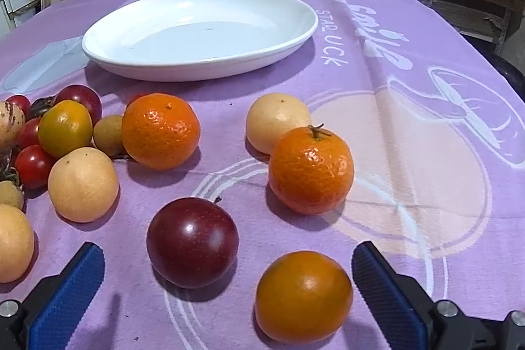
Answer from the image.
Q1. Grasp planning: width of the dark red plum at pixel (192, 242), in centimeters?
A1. 4.0 centimeters

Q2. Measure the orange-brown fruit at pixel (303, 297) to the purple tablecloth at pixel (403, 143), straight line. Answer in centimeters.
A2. 15.3 centimeters

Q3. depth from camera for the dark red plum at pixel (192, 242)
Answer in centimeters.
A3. 11.7 centimeters

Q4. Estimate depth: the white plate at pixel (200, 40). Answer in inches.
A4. 12.4 inches

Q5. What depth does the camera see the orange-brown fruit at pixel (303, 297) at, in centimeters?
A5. 9.8 centimeters

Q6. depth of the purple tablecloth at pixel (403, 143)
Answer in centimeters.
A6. 19.3 centimeters

